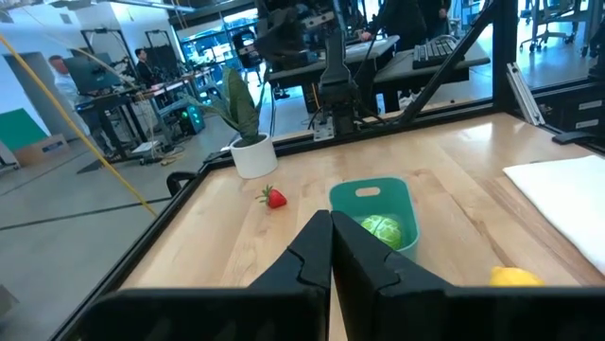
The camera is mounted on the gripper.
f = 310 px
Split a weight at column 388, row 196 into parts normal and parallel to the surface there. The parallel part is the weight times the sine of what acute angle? 82 deg
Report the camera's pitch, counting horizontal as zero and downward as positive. 24 deg
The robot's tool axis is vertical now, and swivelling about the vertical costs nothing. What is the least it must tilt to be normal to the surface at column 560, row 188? 1 deg
